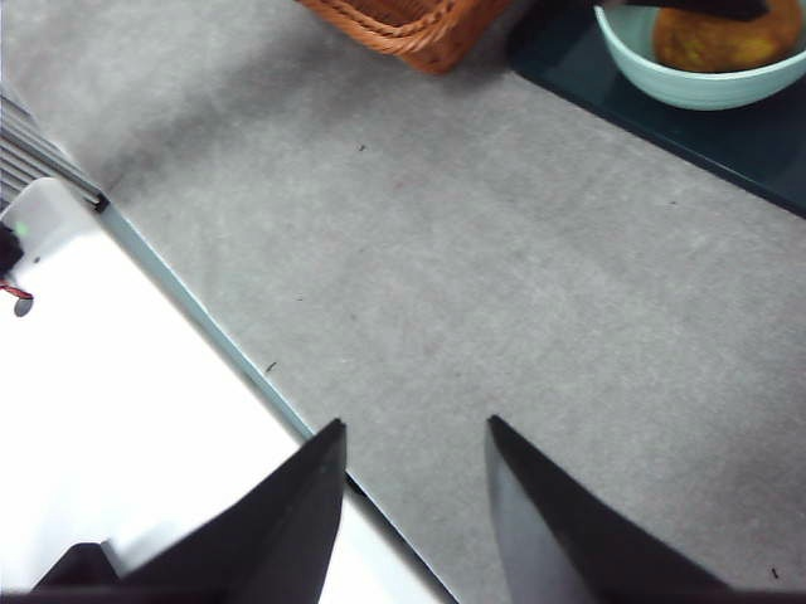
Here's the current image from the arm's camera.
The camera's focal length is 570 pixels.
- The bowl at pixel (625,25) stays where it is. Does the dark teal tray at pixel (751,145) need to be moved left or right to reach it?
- left
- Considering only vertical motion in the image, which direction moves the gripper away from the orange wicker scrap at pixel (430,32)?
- down
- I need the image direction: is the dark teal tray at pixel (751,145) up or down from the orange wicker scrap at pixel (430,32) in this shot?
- down
